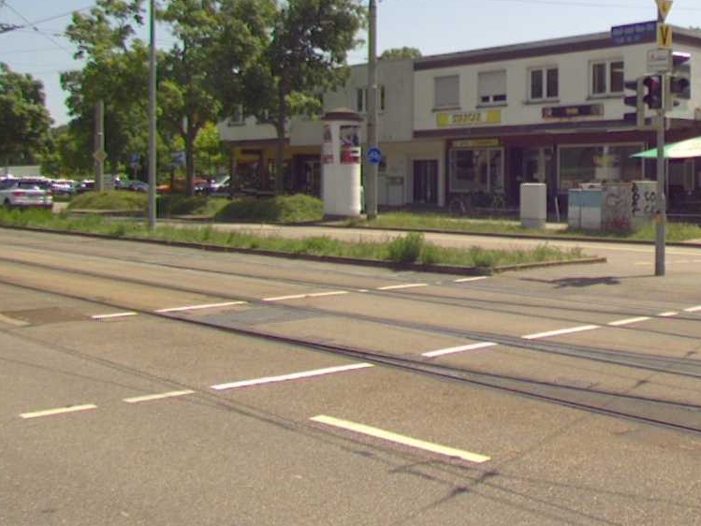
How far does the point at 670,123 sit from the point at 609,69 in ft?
11.1

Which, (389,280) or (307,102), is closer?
(389,280)

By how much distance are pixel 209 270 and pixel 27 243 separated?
1035 centimetres

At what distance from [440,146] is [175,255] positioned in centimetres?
2448

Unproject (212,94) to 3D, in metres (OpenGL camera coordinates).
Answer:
(-5.56, 6.81, -40.01)

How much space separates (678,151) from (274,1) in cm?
1961

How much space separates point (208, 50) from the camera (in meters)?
40.7

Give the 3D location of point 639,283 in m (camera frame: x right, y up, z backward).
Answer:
(4.36, -0.33, -13.77)

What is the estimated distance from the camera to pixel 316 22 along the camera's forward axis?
39290 mm

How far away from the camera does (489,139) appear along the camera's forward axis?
41508 mm

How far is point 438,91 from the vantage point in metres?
41.4

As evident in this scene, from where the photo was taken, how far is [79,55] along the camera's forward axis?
4600 centimetres

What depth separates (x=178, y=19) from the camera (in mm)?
43778

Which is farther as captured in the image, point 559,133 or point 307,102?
point 307,102

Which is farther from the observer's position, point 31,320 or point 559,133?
point 559,133

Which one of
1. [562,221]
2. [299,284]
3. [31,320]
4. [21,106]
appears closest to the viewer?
[31,320]

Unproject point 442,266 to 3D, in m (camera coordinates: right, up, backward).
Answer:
(1.57, -0.06, -15.99)

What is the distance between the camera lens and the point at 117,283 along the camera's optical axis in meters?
15.8

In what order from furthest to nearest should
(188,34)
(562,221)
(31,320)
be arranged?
1. (188,34)
2. (562,221)
3. (31,320)

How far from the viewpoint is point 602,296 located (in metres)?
12.8

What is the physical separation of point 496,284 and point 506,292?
1.06 m

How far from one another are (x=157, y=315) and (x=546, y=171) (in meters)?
30.7

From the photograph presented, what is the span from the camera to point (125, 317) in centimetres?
1153
